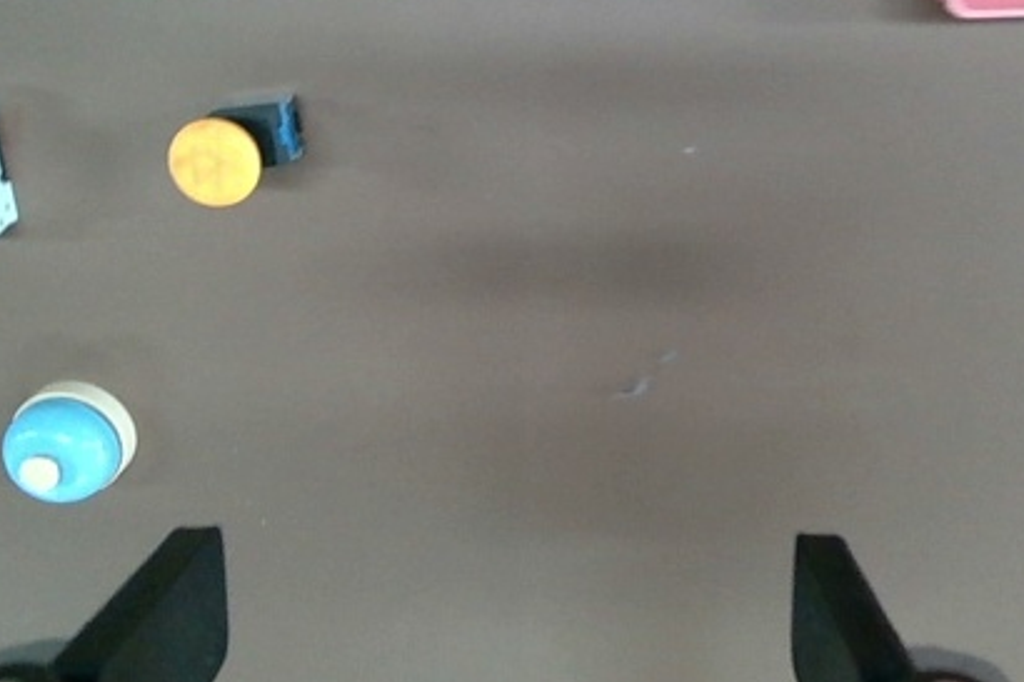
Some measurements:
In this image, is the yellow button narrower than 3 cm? No
